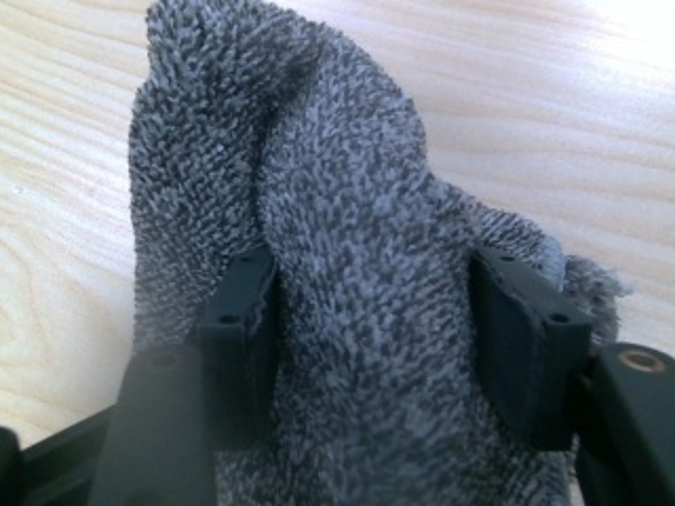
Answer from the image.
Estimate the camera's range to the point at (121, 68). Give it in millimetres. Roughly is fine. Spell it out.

one hundred eighty-two millimetres

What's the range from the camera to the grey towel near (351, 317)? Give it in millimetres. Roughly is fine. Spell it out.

eighty-two millimetres

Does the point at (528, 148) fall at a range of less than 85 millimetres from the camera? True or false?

false

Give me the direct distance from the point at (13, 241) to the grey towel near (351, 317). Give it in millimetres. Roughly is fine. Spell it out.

one hundred thirty-nine millimetres

